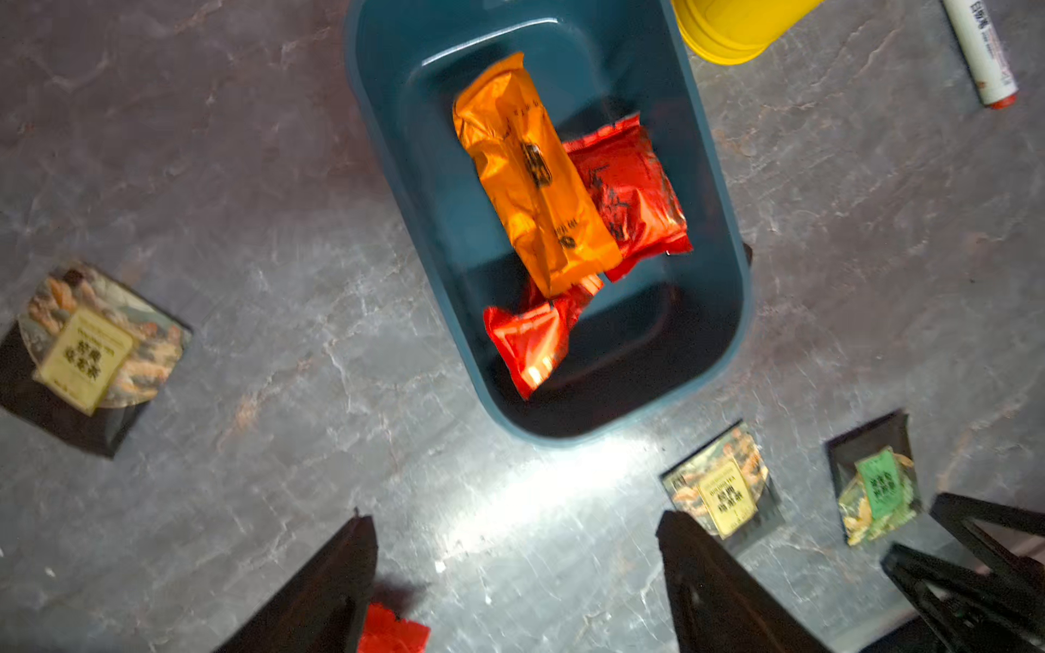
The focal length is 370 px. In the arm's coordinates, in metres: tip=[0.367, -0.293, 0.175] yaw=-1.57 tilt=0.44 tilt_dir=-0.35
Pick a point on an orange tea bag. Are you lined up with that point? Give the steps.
Orange tea bag: pixel (564, 243)
Spot straight below the gripper: (488, 418)
Error right in the picture: about 0.047 m
Error up in the picture: about 0.088 m
Picture right, in the arm's axes = (cos(yaw), sin(yaw)) = (cos(-1.57), sin(-1.57)) = (0.001, -1.000)
Picture up, in the arm's axes = (-sin(yaw), cos(yaw)) = (1.000, 0.001)
Move = error right * picture right + error up * picture up = 0.047 * (0.001, -1.000) + 0.088 * (1.000, 0.001) = (0.088, -0.047) m
Goal = tip + move = (0.367, -0.293) + (0.088, -0.047) = (0.455, -0.340) m
Distance to move = sqrt(0.088^2 + (-0.047)^2) = 0.100 m
Lined up (within 0.02 m)? 0.100 >= 0.02, so no
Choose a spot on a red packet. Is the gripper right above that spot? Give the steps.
Red packet: pixel (615, 159)
Spot straight below the gripper: (488, 418)
Error right in the picture: about 0.078 m
Error up in the picture: about 0.134 m
Picture right, in the arm's axes = (cos(yaw), sin(yaw)) = (cos(-1.57), sin(-1.57)) = (0.001, -1.000)
Picture up, in the arm's axes = (-sin(yaw), cos(yaw)) = (1.000, 0.001)
Move = error right * picture right + error up * picture up = 0.078 * (0.001, -1.000) + 0.134 * (1.000, 0.001) = (0.134, -0.078) m
Goal = tip + move = (0.367, -0.293) + (0.134, -0.078) = (0.501, -0.371) m
Distance to move = sqrt(0.134^2 + (-0.078)^2) = 0.155 m
Lined up (within 0.02 m)? 0.155 >= 0.02, so no
